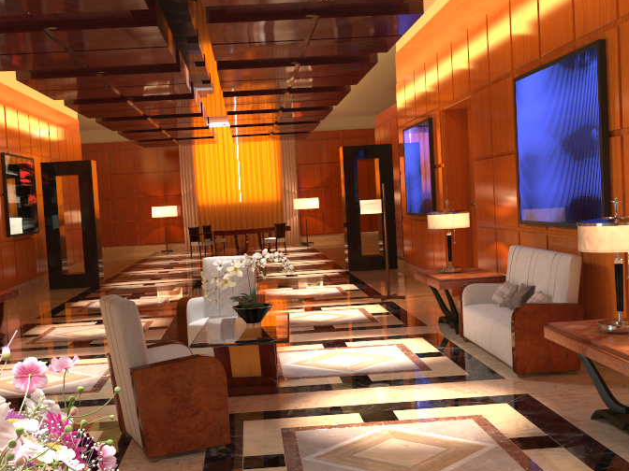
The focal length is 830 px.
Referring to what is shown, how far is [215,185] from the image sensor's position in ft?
90.7

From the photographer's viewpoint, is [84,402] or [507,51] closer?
[84,402]

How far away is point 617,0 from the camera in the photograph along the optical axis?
6.18 meters

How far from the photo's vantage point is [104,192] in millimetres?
27471

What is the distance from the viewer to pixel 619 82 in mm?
6202

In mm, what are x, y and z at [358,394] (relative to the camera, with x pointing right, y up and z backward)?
(328, -1210, -6286)

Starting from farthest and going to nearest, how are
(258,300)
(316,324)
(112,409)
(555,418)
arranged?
1. (316,324)
2. (258,300)
3. (112,409)
4. (555,418)

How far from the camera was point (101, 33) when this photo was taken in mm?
8279

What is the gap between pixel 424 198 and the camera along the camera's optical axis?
12.8 metres

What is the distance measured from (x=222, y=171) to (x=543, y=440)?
922 inches

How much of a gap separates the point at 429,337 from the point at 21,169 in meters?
9.48

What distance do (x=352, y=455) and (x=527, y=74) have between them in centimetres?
456

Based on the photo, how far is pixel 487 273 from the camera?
350 inches

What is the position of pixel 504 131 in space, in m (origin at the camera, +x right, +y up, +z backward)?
(2.01, 1.11, -8.92)

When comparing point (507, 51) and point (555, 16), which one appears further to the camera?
point (507, 51)

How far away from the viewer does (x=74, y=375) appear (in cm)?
756

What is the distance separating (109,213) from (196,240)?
18.2ft

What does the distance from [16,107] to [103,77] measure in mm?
5012

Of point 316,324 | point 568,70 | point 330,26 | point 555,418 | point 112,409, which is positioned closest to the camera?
point 555,418

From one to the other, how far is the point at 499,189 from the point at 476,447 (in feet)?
15.7

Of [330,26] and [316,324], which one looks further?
[316,324]

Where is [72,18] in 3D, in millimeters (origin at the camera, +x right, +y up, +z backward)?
(-2342, 2105, -7970)

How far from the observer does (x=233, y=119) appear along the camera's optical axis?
695 inches
